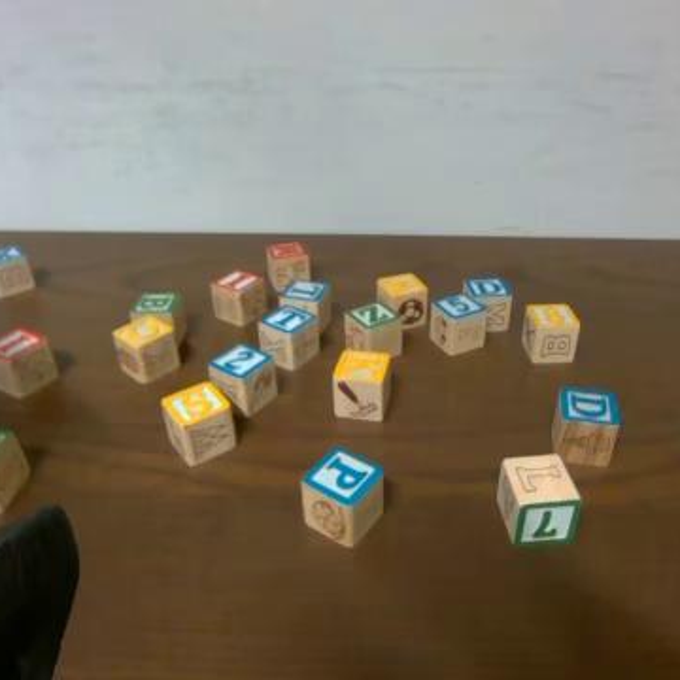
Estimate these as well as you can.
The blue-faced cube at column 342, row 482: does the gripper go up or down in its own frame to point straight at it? down
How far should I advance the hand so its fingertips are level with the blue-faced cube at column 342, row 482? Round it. about 0.16 meters
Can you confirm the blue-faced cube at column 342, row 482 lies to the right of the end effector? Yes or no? no
